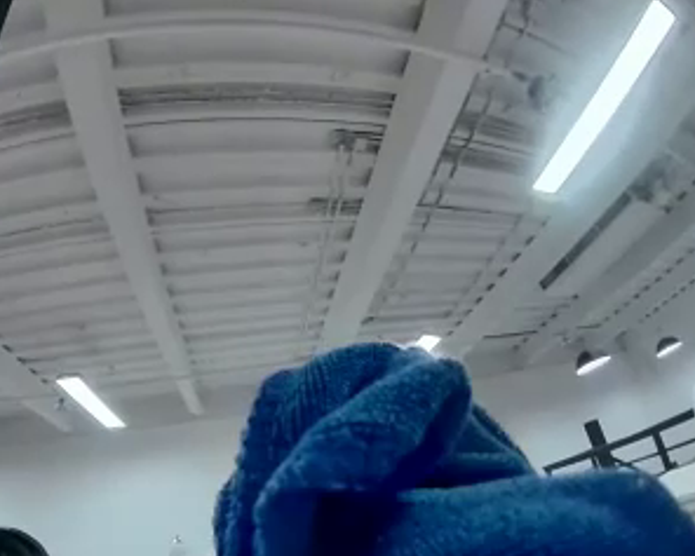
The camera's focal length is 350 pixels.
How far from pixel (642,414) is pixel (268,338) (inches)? Around 187.8 inches.
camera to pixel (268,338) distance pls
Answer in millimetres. Around 3478 millimetres.
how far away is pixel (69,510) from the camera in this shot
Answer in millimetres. Around 2534 millimetres.
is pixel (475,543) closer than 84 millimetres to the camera Yes.
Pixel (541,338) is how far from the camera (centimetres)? Around 454.1 centimetres.
